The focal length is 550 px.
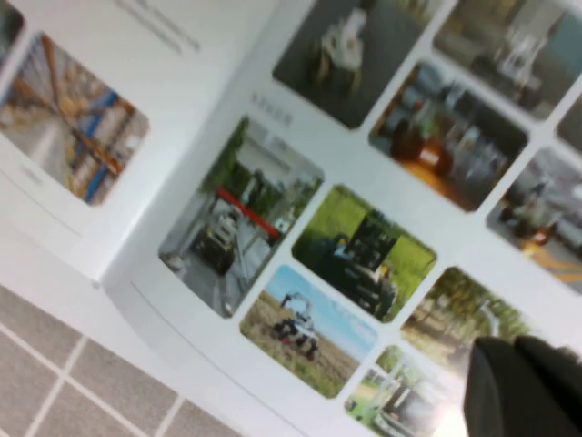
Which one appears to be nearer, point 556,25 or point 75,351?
point 556,25

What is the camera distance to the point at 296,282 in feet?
0.58

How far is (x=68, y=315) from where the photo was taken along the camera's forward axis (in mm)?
220

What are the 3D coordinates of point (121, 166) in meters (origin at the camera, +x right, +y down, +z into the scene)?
(-0.061, -0.023, 0.200)

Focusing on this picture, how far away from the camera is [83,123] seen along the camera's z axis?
0.20 meters

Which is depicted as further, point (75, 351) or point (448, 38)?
point (75, 351)

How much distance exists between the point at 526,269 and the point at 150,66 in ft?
0.46

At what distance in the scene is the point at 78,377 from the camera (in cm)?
22.6

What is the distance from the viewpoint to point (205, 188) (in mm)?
191

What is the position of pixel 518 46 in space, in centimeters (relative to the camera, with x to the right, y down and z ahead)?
(6.5, -5.2, 15.8)

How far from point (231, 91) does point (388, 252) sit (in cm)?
8.0

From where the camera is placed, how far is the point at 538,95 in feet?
0.52

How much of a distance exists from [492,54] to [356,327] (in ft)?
0.30

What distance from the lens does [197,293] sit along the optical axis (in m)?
0.19

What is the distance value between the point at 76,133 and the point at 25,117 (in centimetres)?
2.1

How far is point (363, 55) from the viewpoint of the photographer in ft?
0.55

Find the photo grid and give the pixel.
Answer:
(364, 256)
